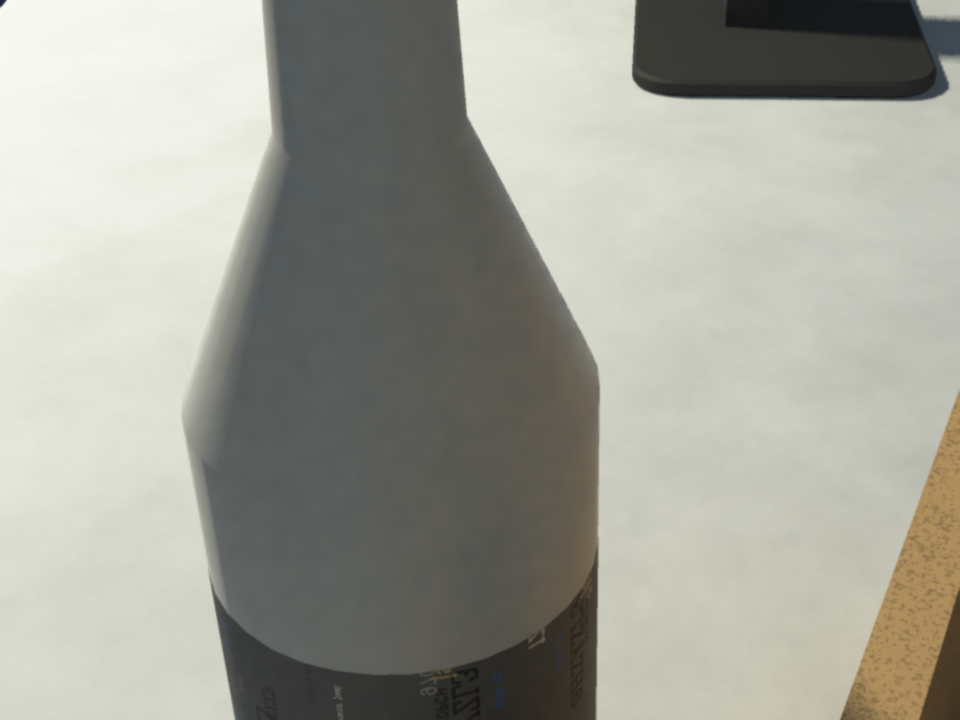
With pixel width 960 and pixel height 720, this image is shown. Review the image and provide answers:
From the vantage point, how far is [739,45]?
0.863m

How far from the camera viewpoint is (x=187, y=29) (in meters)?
0.944

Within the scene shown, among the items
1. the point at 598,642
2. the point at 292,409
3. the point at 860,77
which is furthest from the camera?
the point at 860,77

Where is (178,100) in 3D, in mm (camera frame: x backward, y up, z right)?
(-849, 149, -173)

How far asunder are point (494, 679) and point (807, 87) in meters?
0.617

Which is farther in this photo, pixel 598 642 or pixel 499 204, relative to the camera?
pixel 598 642

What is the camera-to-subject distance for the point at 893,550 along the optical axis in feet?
1.657

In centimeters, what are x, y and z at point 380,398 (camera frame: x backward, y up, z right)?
(-23.5, -0.6, -1.6)

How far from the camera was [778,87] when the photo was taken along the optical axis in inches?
32.23

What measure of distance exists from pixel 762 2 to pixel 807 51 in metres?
0.048

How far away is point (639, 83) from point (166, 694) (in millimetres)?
496

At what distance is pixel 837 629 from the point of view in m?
0.474

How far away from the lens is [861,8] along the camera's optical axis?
2.972 feet

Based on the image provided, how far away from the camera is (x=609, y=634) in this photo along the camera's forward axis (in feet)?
1.562

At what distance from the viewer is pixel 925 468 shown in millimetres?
542

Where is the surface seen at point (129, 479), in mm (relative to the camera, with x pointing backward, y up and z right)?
(-553, -45, -131)

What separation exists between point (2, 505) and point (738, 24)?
540 millimetres

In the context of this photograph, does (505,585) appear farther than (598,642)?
No

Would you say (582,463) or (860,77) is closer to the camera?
(582,463)

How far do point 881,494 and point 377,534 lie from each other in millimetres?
332

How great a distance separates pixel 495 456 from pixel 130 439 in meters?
0.361

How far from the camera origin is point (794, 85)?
81.7 cm

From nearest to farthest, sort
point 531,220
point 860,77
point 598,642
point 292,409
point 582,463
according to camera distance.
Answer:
point 292,409 < point 582,463 < point 598,642 < point 531,220 < point 860,77
